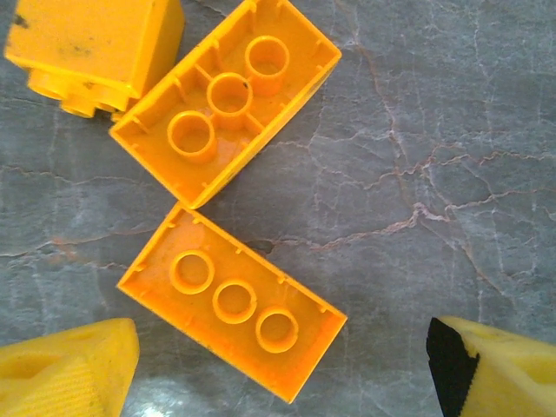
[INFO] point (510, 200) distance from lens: 5.0 inches
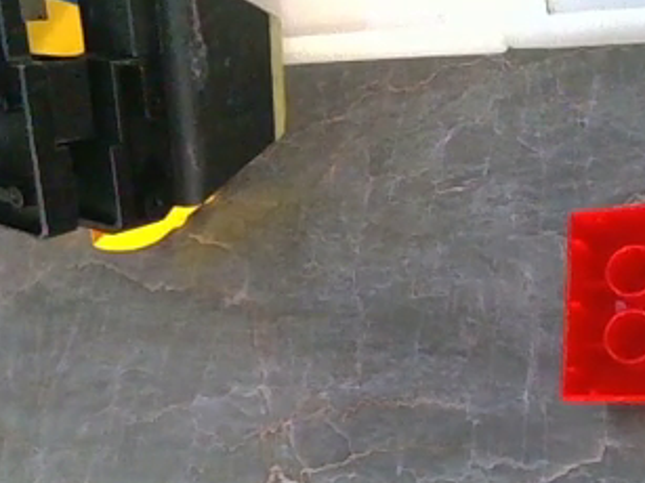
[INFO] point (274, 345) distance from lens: 10.9 inches
